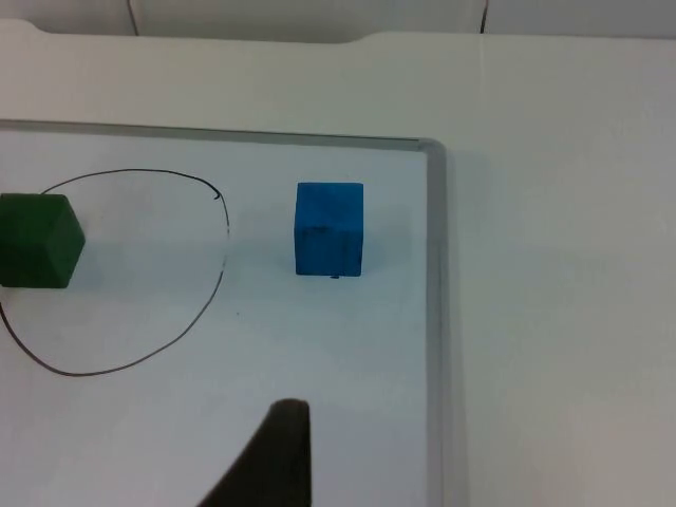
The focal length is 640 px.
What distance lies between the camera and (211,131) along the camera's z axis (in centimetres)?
60.2

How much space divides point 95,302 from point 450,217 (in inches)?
11.11

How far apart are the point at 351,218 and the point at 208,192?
0.15 meters

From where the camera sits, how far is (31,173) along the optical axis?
56.7cm

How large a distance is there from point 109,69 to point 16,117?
0.356 ft

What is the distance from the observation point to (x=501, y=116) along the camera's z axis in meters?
0.61

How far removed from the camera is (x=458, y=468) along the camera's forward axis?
38.6cm

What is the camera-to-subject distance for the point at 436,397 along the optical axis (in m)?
0.41

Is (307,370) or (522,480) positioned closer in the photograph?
(522,480)

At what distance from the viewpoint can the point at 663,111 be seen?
614 mm

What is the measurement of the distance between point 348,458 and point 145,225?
0.26 m

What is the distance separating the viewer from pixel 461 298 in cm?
47.1

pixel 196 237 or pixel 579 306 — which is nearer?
pixel 579 306

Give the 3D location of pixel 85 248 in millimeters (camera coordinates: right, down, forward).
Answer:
(-196, -18, 506)

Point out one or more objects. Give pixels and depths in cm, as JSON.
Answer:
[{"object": "green cube", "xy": [41, 239], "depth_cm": 44.2}, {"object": "blue cube", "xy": [329, 228], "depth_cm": 44.5}]

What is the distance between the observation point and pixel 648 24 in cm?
71.8

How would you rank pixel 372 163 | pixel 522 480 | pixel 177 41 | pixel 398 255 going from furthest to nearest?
pixel 177 41 → pixel 372 163 → pixel 398 255 → pixel 522 480

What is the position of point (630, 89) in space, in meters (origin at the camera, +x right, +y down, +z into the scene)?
(0.288, -0.180, 0.639)
